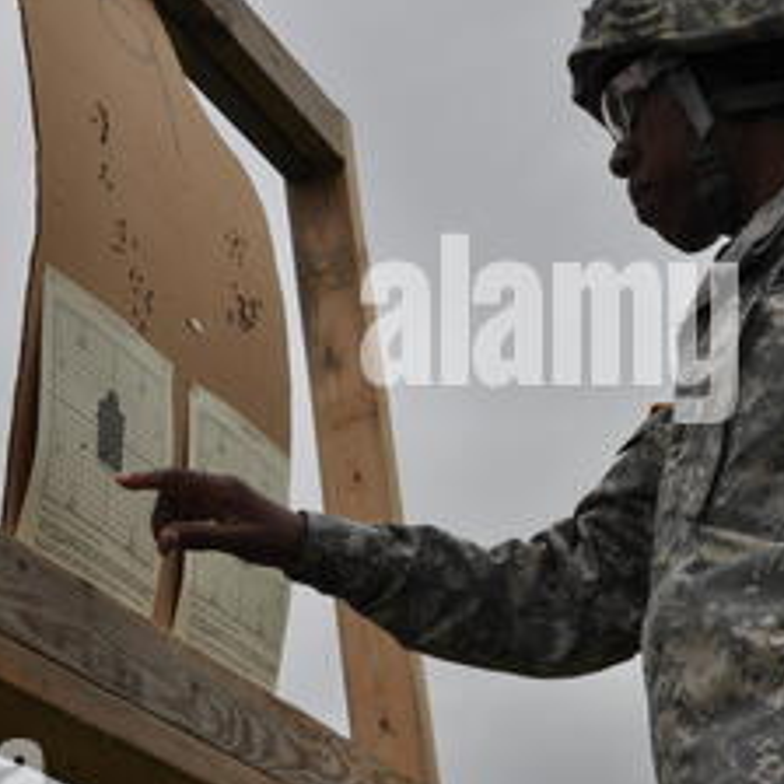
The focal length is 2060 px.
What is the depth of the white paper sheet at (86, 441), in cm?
234.0
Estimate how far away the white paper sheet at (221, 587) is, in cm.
268.9
